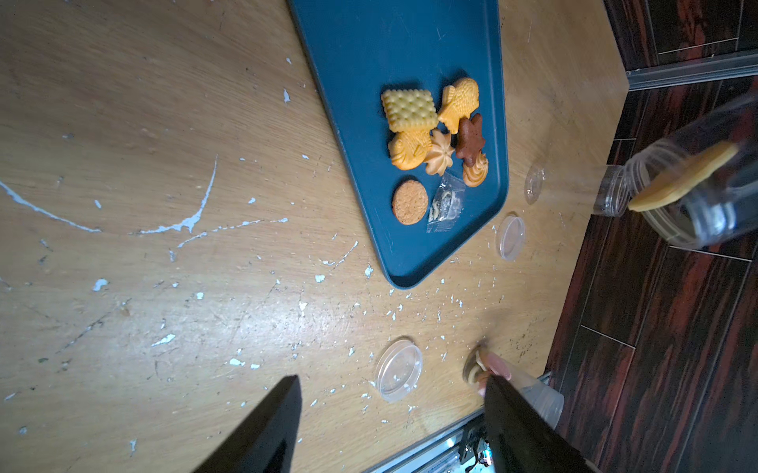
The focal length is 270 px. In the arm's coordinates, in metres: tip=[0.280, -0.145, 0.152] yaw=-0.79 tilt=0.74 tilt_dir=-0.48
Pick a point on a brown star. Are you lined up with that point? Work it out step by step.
Brown star: at (469, 146)
Where the gripper would land, going straight down: (264, 272)
Offset right in the image ~ 0.211 m
Offset up in the image ~ 0.091 m
Image right, in the arm's axes = (cos(yaw), sin(yaw)) = (cos(-0.79), sin(-0.79)) = (0.704, -0.710)
Image up, in the arm's axes = (-sin(yaw), cos(yaw)) = (0.710, 0.704)
Move = offset right * image right + offset up * image up = 0.211 * (0.704, -0.710) + 0.091 * (0.710, 0.704) = (0.213, -0.086) m
Target = tip + move = (0.280, -0.145) + (0.213, -0.086) = (0.493, -0.231) m
Distance to move = sqrt(0.213**2 + (-0.086)**2) = 0.230 m
Lined up (within 0.02 m)? 0.230 >= 0.02, so no
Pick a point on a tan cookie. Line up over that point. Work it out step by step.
Tan cookie: at (409, 199)
Where the gripper would land, going straight down: (264, 272)
Offset right in the image ~ 0.135 m
Offset up in the image ~ 0.042 m
Image right, in the arm's axes = (cos(yaw), sin(yaw)) = (cos(-0.79), sin(-0.79)) = (0.704, -0.710)
Image up, in the arm's axes = (-sin(yaw), cos(yaw)) = (0.710, 0.704)
Move = offset right * image right + offset up * image up = 0.135 * (0.704, -0.710) + 0.042 * (0.710, 0.704) = (0.125, -0.066) m
Target = tip + move = (0.280, -0.145) + (0.125, -0.066) = (0.405, -0.211) m
Distance to move = sqrt(0.125**2 + (-0.066)**2) = 0.141 m
Lined up to begin with (within 0.02 m)? 0.141 >= 0.02, so no
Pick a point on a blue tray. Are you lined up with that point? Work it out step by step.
Blue tray: at (383, 45)
Where the gripper would land, going straight down: (264, 272)
Offset right in the image ~ 0.107 m
Offset up in the image ~ 0.162 m
Image right, in the arm's axes = (cos(yaw), sin(yaw)) = (cos(-0.79), sin(-0.79)) = (0.704, -0.710)
Image up, in the arm's axes = (-sin(yaw), cos(yaw)) = (0.710, 0.704)
Move = offset right * image right + offset up * image up = 0.107 * (0.704, -0.710) + 0.162 * (0.710, 0.704) = (0.190, 0.038) m
Target = tip + move = (0.280, -0.145) + (0.190, 0.038) = (0.470, -0.107) m
Distance to move = sqrt(0.190**2 + 0.038**2) = 0.194 m
Lined up (within 0.02 m)? 0.194 >= 0.02, so no
